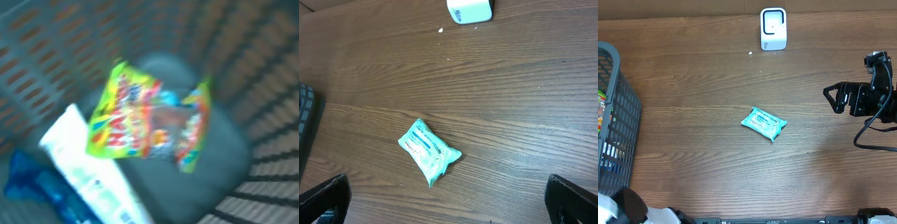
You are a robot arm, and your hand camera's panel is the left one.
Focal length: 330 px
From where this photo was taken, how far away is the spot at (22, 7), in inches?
10.8 inches
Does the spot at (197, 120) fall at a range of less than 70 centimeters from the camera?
Yes
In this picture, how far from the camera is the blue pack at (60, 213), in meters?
0.400 meters
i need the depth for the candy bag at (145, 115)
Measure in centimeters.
43.7 centimeters
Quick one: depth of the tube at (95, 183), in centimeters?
41.4 centimeters
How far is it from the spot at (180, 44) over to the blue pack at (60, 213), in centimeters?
27.4 centimeters
